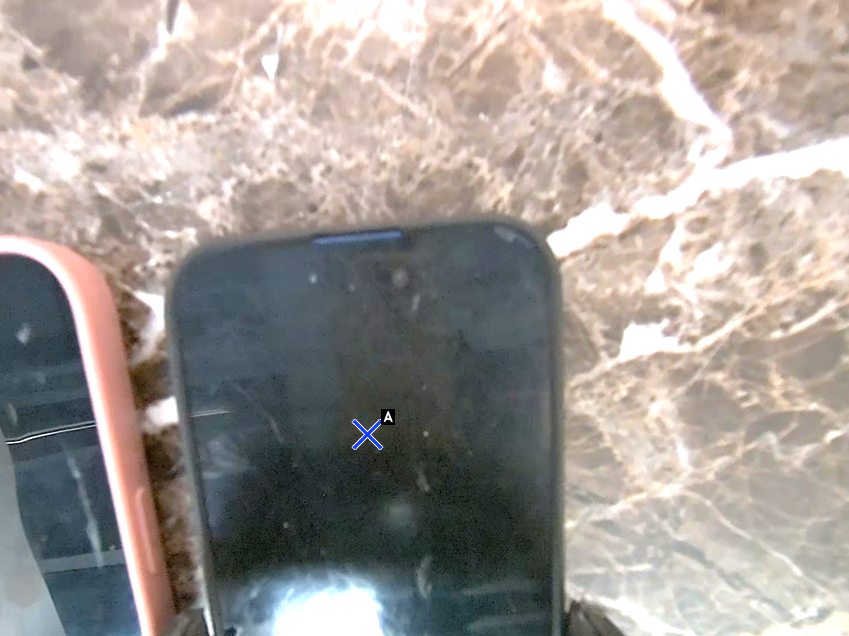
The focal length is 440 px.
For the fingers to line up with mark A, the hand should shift 0.3 cm left.
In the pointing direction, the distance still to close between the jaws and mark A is 1.0 cm.
